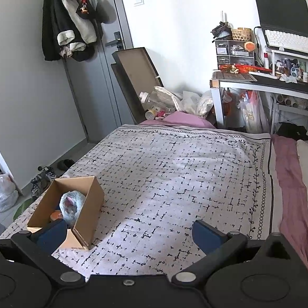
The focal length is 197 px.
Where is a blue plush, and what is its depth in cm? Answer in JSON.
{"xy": [71, 206], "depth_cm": 48.9}
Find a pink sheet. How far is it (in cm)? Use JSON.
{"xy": [291, 184], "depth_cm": 43.7}
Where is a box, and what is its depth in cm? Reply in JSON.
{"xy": [89, 213], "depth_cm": 49.3}
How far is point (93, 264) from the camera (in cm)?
42.7
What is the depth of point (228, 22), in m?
0.772
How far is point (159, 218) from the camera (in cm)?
49.4
